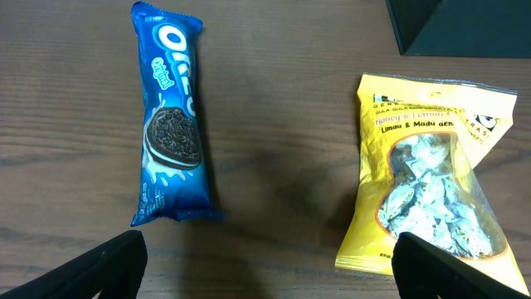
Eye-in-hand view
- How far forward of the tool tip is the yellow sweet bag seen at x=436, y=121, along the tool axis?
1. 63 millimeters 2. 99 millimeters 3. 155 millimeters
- 2
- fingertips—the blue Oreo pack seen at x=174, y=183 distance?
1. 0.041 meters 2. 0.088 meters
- 2
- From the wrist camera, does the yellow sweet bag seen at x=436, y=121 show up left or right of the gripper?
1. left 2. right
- 2
